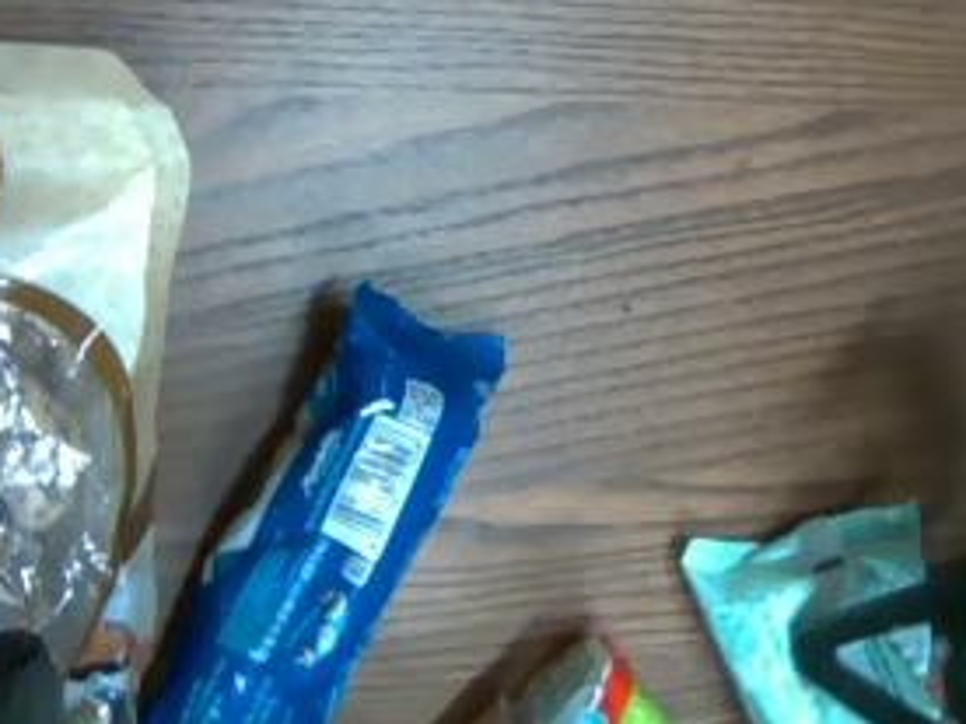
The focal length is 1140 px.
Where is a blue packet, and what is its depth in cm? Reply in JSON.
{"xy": [309, 561], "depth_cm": 29.3}
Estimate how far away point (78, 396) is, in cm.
26.3
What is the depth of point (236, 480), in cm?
32.0
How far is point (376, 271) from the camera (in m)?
0.332
